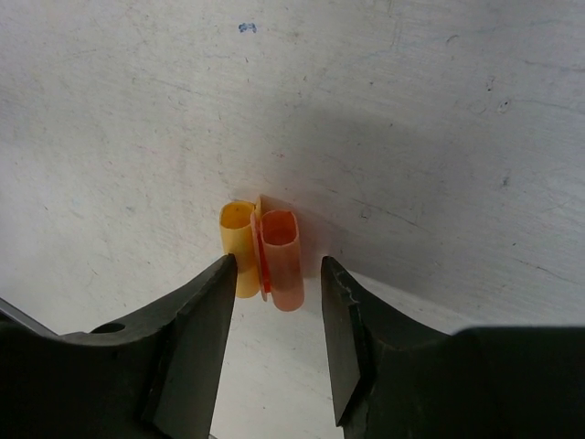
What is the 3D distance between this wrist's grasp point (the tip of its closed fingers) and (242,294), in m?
0.025

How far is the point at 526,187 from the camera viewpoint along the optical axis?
0.345ft

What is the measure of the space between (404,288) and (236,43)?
112mm

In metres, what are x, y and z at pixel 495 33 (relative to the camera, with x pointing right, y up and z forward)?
(0.052, 0.049, 0.090)

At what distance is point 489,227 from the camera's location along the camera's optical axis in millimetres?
116

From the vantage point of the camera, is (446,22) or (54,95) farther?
(54,95)

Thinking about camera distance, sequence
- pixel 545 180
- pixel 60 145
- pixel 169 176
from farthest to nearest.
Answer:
pixel 60 145 > pixel 169 176 > pixel 545 180

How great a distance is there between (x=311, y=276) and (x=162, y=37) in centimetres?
11.6

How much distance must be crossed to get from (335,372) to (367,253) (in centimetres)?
5.4

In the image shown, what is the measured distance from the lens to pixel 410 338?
0.225 ft

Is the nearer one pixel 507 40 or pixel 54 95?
pixel 507 40

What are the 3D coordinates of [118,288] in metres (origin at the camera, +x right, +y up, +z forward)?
(-0.131, -0.048, 0.266)

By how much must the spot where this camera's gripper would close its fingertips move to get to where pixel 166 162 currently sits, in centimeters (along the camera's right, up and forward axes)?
(-5.4, 4.7, 2.2)

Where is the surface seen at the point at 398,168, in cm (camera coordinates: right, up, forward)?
(3.5, 1.9, 12.0)

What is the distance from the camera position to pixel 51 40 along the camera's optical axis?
16.5 centimetres

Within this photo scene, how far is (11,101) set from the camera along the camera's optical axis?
0.206 metres

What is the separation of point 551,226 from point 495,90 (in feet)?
0.148

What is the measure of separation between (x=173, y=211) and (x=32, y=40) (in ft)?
0.344

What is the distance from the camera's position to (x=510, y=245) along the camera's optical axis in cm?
11.6

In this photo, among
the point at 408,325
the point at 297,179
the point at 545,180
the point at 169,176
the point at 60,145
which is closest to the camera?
the point at 408,325

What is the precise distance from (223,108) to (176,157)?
0.132 feet

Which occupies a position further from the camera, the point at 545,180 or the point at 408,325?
the point at 545,180

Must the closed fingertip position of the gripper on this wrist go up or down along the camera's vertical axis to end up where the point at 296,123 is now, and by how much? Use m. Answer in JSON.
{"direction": "up", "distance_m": 0.053}

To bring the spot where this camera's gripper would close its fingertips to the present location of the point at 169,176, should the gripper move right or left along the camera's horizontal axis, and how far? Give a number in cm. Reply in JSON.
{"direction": "left", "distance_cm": 5.4}

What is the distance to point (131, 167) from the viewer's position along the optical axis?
186 mm

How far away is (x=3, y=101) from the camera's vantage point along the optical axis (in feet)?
0.689

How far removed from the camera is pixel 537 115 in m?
0.095
